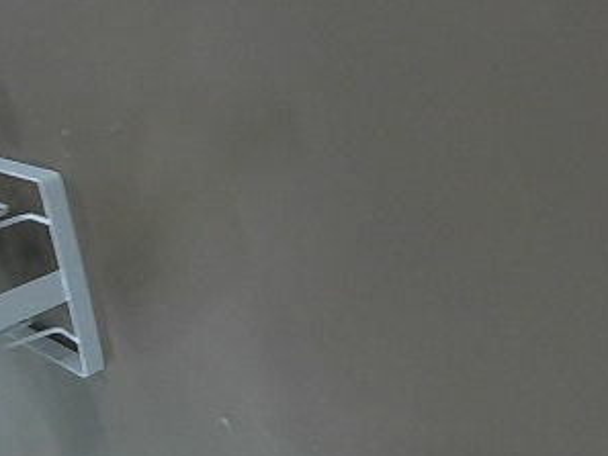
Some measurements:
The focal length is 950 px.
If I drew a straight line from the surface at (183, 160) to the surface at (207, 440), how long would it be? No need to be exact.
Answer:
0.17 meters.
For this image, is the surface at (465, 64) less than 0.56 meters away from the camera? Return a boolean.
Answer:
True
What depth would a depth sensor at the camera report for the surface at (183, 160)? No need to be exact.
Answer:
0.45 meters.
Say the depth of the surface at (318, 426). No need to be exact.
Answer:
0.45 meters.
